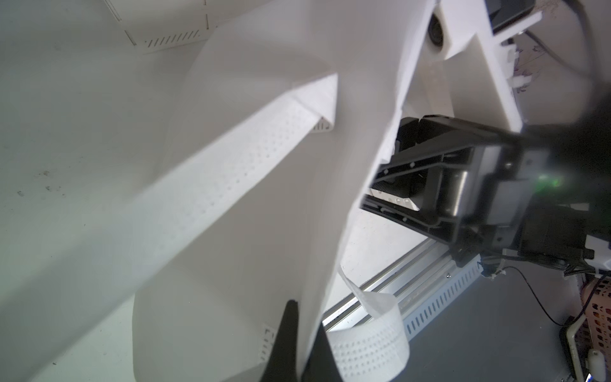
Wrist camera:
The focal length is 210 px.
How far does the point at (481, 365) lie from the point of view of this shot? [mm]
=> 442
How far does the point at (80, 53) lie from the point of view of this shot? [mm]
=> 231
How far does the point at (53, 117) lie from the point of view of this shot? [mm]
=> 223
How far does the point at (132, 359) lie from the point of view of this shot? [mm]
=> 245
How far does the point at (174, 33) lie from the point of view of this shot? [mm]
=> 240
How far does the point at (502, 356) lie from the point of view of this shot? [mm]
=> 465
